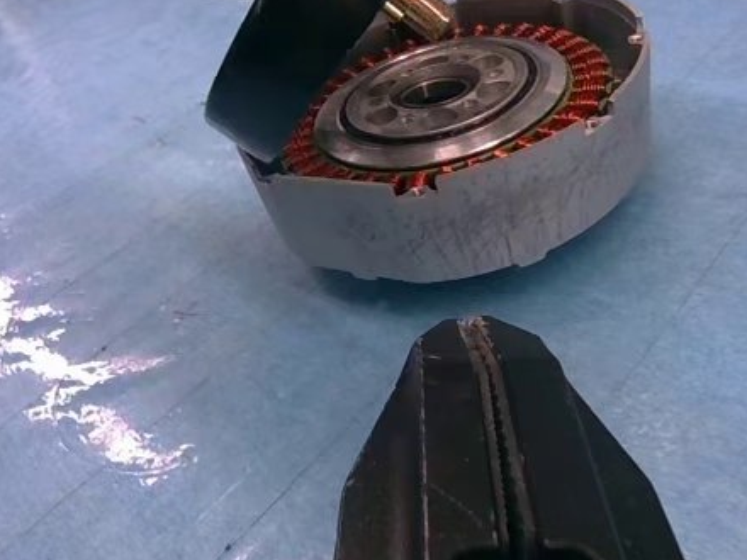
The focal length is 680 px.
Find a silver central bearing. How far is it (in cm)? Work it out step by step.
Pixel: (452, 100)
Endpoints: (314, 137), (570, 69)
Apparent size = √((570 - 314)² + (137 - 69)²) = 265 px
True size ≈ 6.0 cm
Distance = focal length × true size / apparent size = 680 × 6.0 / 265 = 15.4 cm
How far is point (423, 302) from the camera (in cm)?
15.2
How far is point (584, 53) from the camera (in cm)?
15.6
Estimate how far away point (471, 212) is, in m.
0.130
